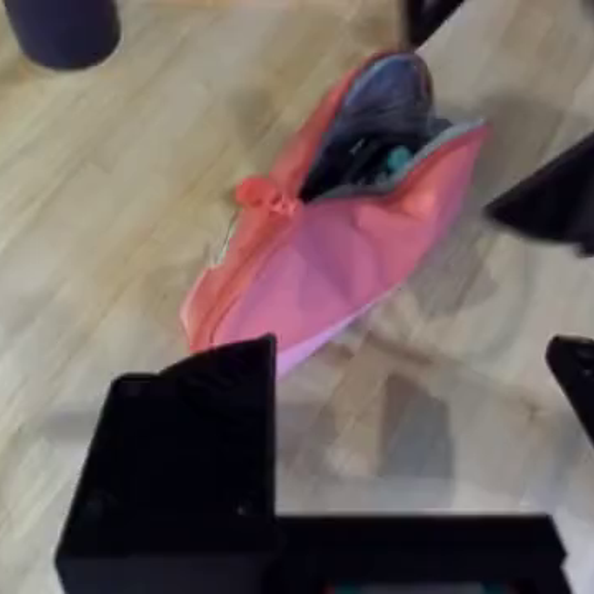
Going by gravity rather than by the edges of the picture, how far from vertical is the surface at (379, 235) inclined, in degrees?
41
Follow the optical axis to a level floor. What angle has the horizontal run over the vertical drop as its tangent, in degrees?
20
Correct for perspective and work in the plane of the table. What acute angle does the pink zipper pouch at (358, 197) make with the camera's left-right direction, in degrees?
49
